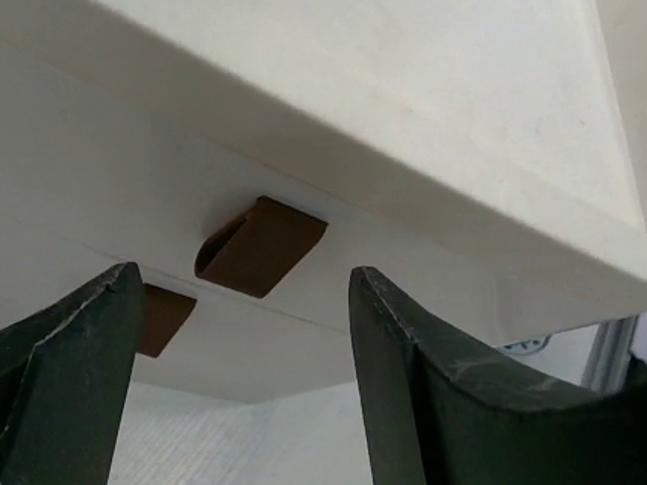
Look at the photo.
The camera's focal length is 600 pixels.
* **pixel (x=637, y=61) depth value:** 22.9 cm
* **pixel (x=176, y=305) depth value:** 20.4 cm
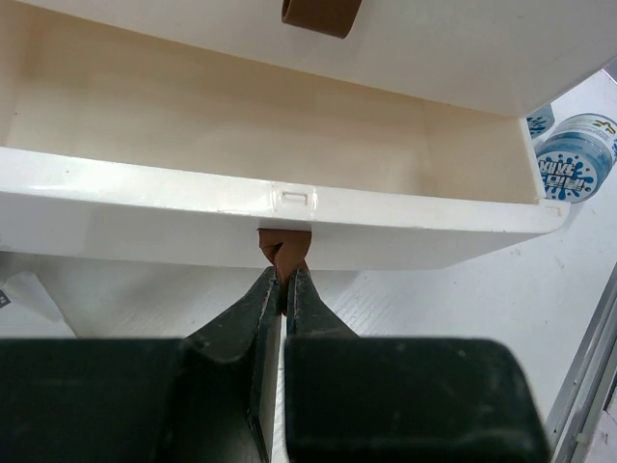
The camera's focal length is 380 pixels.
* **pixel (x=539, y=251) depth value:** 37.1 cm
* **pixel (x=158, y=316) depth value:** 24.5 cm
